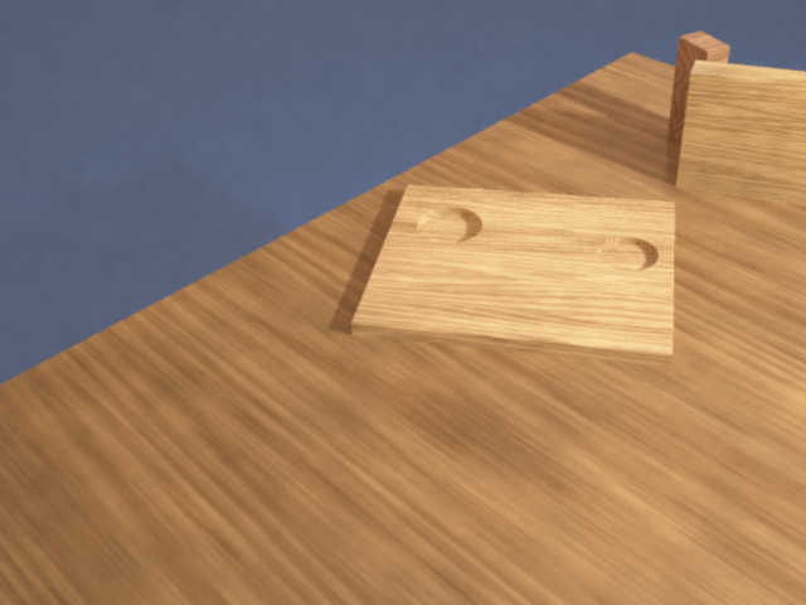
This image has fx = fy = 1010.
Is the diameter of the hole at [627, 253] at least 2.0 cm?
yes

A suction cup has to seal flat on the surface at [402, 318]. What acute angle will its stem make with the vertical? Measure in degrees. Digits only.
0

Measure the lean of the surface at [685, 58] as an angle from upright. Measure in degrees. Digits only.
0

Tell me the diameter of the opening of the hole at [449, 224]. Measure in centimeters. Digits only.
4.5

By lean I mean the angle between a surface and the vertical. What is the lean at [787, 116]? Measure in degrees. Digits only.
0

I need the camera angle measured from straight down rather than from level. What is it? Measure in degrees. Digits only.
52

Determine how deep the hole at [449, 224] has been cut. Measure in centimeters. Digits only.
0.7

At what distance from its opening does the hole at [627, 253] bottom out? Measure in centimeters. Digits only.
0.6

